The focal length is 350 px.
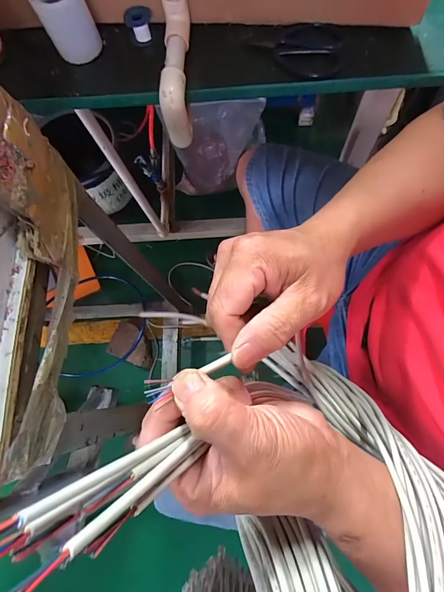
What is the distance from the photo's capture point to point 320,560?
0.692 feet

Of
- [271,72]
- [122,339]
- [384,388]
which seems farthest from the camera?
[122,339]

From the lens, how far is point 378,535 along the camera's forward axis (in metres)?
0.199

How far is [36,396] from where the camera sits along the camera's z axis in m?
0.306

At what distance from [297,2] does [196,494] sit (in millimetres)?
470

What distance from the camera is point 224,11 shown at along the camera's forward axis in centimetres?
38.3

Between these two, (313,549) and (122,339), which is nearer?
(313,549)

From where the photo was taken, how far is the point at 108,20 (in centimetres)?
41.0

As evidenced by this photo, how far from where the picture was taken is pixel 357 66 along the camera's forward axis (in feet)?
1.206

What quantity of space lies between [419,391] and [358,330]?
0.119 metres

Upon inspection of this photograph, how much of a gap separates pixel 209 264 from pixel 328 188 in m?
0.597

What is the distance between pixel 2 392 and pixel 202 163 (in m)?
0.813

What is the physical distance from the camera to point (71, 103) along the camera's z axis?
0.401m

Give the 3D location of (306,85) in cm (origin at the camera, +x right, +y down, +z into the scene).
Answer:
(9.8, -23.6, 37.6)

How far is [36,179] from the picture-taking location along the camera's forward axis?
12.43 inches

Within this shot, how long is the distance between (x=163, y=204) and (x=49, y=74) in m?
0.566

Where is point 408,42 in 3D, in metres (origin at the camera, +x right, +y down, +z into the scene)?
(0.217, -0.291, 0.372)

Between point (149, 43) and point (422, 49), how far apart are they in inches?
12.20

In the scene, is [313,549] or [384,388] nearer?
[313,549]

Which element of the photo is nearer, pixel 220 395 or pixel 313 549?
pixel 220 395

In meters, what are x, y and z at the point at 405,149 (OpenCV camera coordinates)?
(0.176, -0.139, 0.311)

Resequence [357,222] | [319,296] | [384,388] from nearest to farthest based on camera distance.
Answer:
[319,296] → [357,222] → [384,388]

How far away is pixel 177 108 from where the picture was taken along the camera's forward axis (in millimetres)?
366
